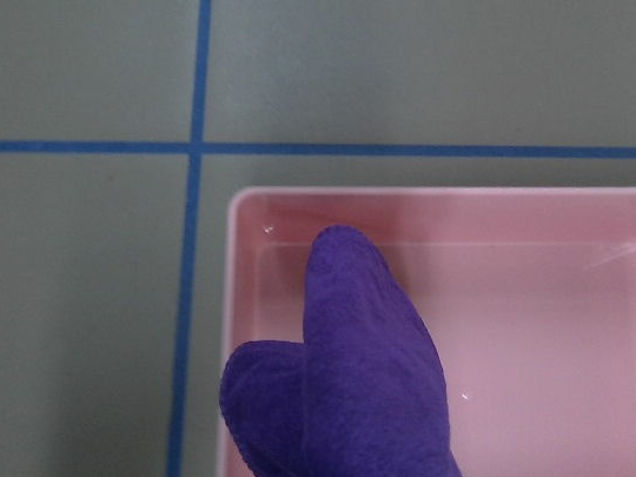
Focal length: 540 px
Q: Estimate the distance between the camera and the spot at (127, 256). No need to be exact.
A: 0.41 meters.
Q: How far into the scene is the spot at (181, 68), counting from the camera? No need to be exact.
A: 0.44 meters.
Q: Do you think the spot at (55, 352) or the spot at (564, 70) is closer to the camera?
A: The spot at (55, 352).
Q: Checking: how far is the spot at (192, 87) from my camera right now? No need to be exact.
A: 0.44 meters.
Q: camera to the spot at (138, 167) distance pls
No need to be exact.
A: 0.42 meters.
